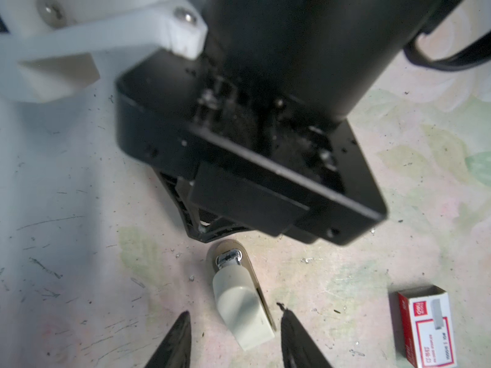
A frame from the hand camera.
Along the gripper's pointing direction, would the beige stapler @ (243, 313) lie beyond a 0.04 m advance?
No.

